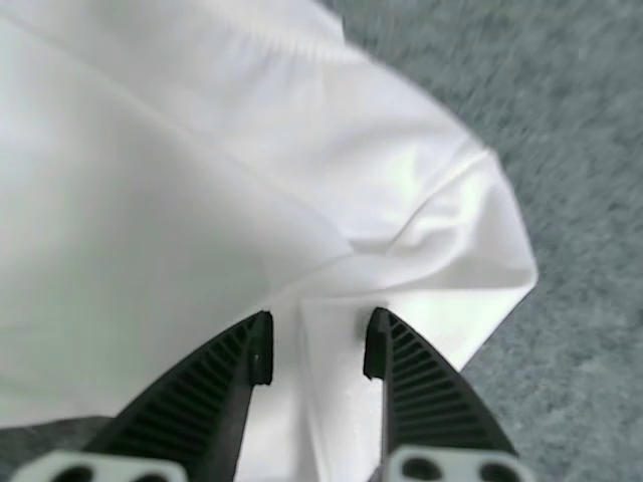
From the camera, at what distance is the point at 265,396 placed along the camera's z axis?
5.31 inches

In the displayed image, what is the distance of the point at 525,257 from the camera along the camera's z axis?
15.1cm

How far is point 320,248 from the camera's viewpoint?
5.71 inches

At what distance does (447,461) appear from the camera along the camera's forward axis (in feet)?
0.23

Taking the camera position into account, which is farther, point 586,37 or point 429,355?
point 586,37

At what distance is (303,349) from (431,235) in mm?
53

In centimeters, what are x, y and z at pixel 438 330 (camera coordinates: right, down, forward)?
(3.7, 2.8, 13.6)

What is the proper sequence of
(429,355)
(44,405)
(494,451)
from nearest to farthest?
(494,451), (429,355), (44,405)

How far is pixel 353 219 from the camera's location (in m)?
0.15

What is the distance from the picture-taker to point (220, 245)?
0.15 m

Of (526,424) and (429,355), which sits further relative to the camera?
(526,424)

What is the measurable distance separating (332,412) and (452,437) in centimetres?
6.0

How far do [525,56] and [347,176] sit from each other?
0.08 metres

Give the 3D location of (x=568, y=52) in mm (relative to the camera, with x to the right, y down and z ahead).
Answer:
(89, -65, 160)

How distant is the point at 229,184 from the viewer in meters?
0.15

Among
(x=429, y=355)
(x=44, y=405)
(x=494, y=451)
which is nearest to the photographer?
(x=494, y=451)

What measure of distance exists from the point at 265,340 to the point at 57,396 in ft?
0.23

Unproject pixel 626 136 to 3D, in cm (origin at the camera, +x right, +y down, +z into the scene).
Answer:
(10.6, -3.4, 15.6)

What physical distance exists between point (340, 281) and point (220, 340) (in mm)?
44

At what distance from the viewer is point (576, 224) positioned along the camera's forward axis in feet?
0.50

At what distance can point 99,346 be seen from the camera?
14.3 cm

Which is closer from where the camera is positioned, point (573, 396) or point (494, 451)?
point (494, 451)

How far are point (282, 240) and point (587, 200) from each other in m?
0.10
